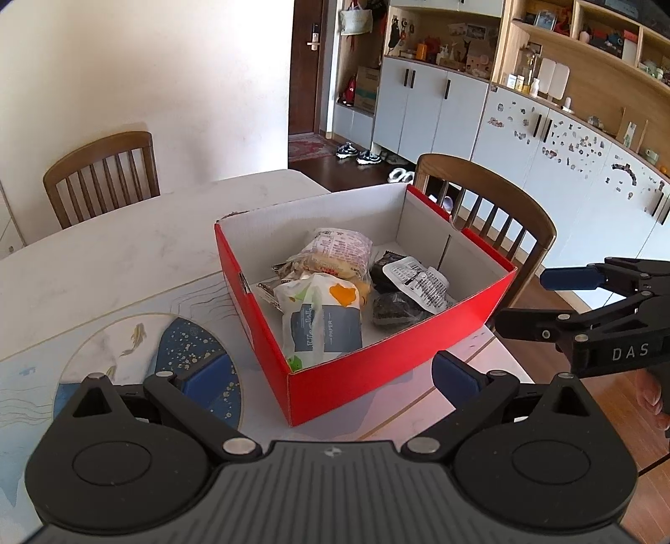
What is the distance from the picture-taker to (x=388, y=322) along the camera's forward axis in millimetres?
350

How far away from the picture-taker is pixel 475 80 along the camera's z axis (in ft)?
5.010

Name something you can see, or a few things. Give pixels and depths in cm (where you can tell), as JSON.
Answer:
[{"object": "printed film lid", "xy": [418, 280]}, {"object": "red cardboard box", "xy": [377, 368], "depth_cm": 26.9}, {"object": "crinkled clear-wrapped bread packet", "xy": [335, 251]}, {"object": "painted mat", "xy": [104, 343], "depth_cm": 31.5}, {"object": "soft tissue pack", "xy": [318, 318], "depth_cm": 29.0}]

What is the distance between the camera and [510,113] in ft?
4.729

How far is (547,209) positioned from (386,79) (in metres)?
1.596

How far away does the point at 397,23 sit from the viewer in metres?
1.867

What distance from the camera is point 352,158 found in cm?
270.8

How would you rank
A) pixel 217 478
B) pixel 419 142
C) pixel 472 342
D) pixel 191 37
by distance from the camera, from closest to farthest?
pixel 217 478
pixel 472 342
pixel 191 37
pixel 419 142

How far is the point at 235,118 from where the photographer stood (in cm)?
113.7

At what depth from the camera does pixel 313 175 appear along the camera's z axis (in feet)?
7.902

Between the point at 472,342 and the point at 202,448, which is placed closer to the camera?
the point at 202,448

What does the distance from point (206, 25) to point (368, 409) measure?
1.278 m

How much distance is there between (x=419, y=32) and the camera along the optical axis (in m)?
1.964

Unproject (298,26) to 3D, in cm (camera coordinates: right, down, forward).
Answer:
(-31.4, -237.1, 222.6)

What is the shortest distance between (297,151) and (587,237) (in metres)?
2.446

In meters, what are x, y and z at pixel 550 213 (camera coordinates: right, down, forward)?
(1.271, -0.379, 1.472)

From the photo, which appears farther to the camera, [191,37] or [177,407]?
[191,37]

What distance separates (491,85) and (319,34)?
1.874 m
